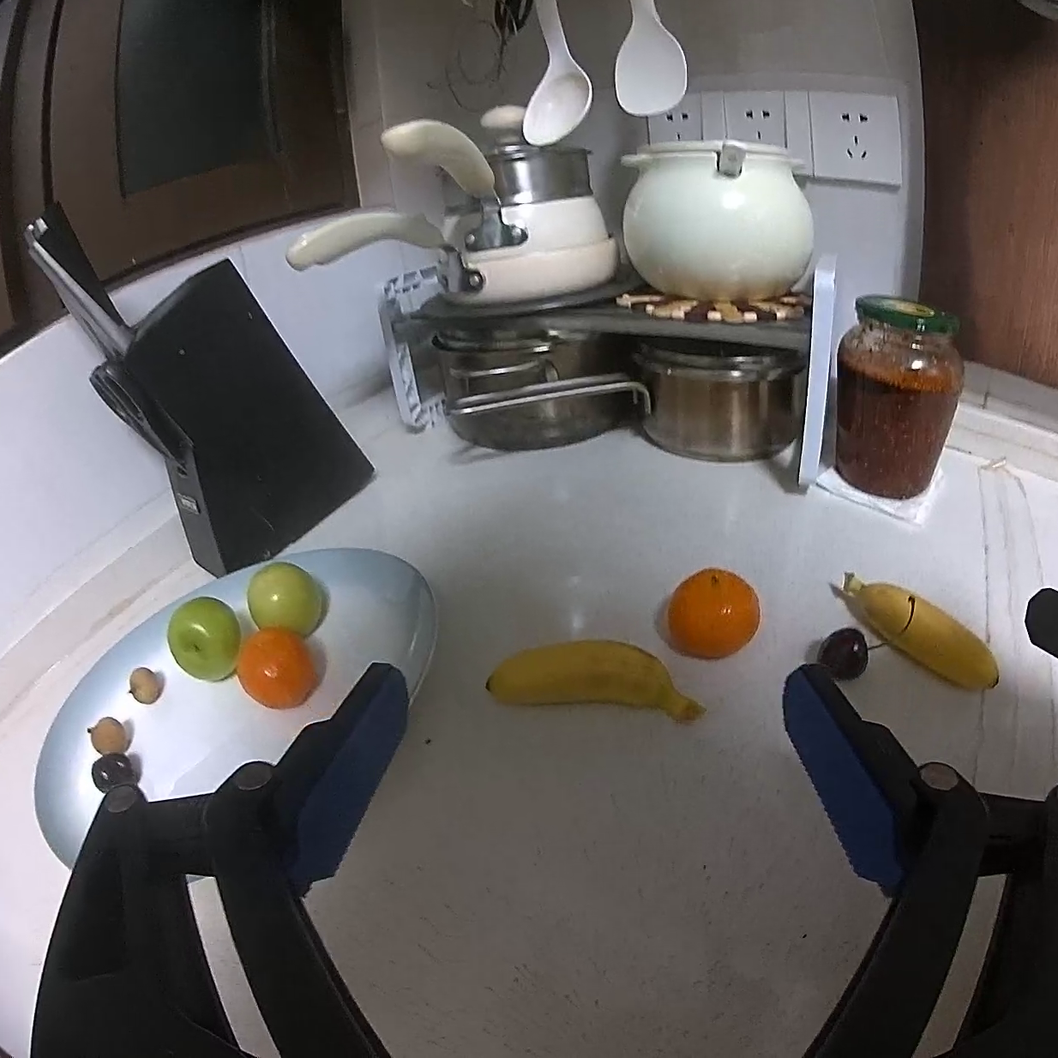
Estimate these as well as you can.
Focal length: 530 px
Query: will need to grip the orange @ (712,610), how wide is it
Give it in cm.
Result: 4.7 centimeters.
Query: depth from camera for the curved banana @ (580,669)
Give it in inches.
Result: 9.4 inches.
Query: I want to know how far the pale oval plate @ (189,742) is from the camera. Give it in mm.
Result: 219 millimeters.
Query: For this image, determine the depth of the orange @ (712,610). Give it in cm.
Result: 25.1 centimeters.
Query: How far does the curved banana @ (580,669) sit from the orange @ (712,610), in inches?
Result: 2.8 inches.
